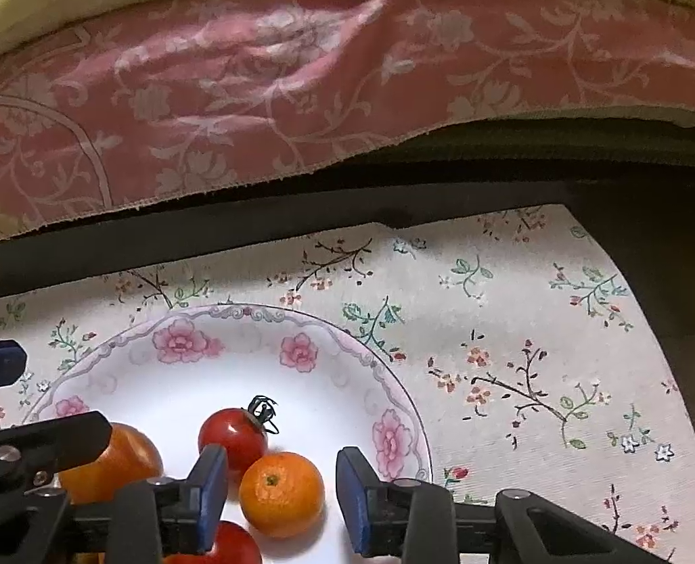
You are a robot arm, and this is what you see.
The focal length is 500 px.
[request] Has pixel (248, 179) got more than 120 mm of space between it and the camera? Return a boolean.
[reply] true
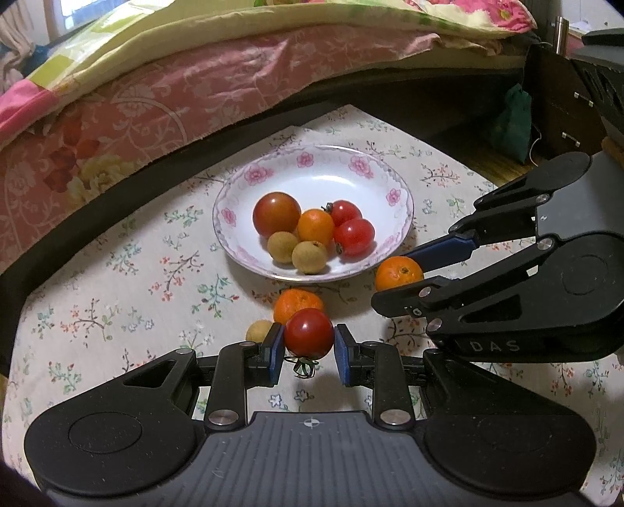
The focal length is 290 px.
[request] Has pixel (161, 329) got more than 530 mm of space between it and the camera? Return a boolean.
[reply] false
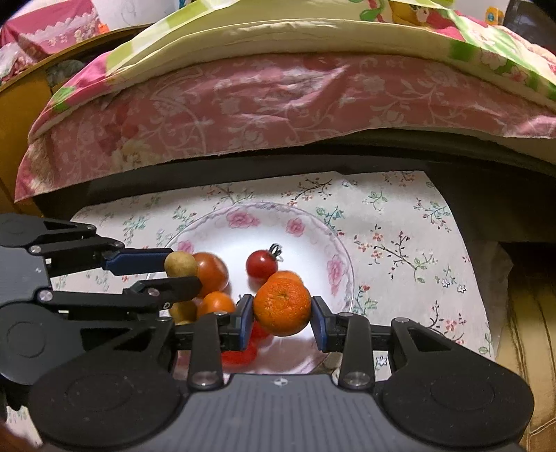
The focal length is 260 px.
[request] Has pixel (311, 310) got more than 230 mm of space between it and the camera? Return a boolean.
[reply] false
